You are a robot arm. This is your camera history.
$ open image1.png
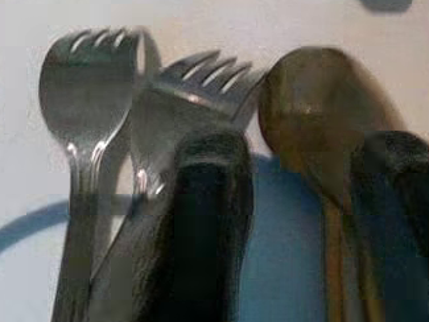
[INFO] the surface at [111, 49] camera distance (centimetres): 16
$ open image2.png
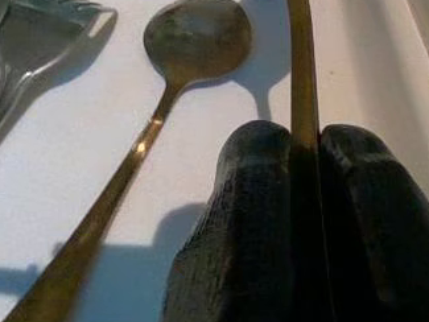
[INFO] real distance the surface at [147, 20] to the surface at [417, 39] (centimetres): 10
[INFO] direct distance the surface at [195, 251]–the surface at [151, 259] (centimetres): 8
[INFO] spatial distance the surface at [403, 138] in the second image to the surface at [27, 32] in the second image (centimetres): 13
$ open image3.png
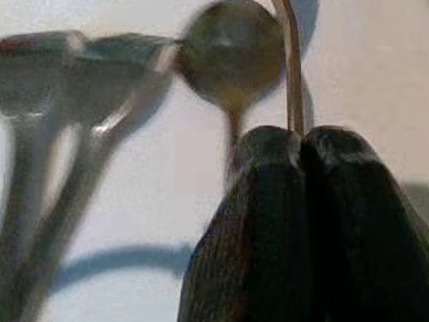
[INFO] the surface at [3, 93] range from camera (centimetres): 18
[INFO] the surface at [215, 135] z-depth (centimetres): 16
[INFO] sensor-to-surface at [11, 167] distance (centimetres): 16
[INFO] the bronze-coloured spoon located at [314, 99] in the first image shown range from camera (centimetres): 16
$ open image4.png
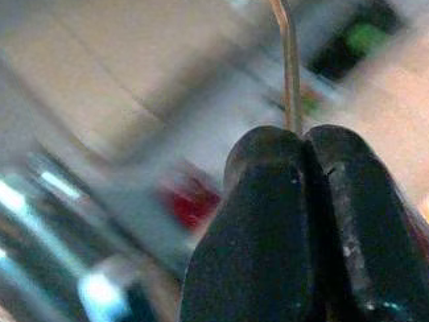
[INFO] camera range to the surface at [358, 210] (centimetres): 7
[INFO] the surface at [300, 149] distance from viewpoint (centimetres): 8
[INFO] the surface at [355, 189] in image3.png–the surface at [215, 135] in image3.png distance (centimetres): 9
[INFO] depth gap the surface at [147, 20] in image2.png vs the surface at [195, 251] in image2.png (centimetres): 14
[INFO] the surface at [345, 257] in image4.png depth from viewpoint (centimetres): 6
